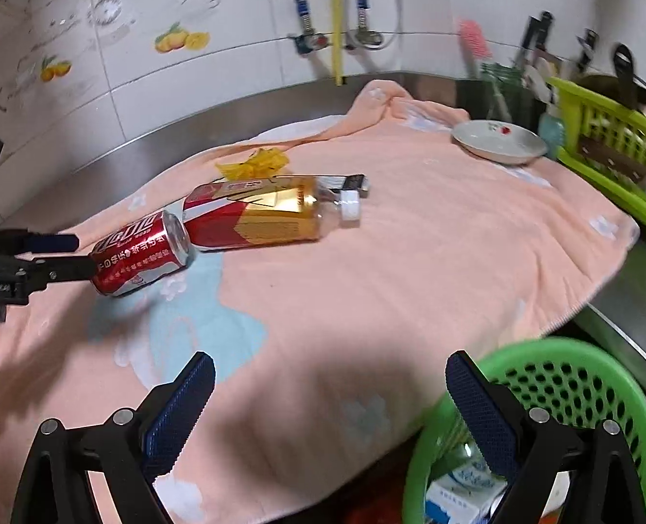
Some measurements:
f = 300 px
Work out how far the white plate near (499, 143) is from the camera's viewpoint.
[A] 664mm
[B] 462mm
B
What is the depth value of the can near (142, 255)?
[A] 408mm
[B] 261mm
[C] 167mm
B
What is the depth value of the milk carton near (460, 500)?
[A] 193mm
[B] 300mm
A
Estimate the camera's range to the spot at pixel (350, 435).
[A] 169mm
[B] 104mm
A
